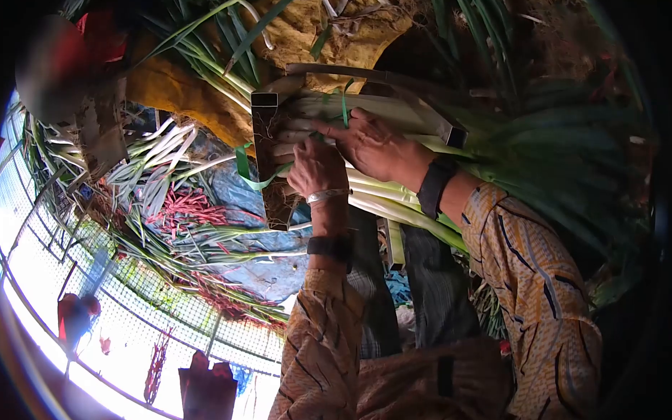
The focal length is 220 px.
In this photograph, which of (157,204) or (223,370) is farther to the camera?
(223,370)

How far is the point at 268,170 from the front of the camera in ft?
1.173

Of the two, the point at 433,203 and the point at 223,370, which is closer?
the point at 433,203

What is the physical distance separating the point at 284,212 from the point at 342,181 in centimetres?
17.2

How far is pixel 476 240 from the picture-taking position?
17.2 centimetres

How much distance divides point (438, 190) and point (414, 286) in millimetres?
379

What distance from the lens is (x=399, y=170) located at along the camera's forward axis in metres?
0.242

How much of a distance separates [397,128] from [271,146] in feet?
0.668

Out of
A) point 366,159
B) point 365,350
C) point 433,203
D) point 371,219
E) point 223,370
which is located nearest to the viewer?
point 433,203

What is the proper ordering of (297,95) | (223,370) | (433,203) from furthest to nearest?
1. (223,370)
2. (297,95)
3. (433,203)

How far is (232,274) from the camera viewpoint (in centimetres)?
124.4

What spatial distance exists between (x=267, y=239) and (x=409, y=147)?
876 millimetres

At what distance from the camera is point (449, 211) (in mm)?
199

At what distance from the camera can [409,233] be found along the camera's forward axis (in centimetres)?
60.3

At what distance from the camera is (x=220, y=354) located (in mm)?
1290

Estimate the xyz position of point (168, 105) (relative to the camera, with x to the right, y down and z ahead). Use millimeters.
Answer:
(-548, -342, 508)

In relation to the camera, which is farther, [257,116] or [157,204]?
[157,204]

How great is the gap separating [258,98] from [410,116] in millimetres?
226

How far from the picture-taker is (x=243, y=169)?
35.2cm

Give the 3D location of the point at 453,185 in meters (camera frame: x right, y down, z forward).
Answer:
(0.116, -0.023, 0.195)

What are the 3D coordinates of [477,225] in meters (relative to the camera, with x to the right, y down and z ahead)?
(0.127, 0.014, 0.168)

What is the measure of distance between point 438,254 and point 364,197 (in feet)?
0.834

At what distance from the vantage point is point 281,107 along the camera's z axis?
0.306 metres
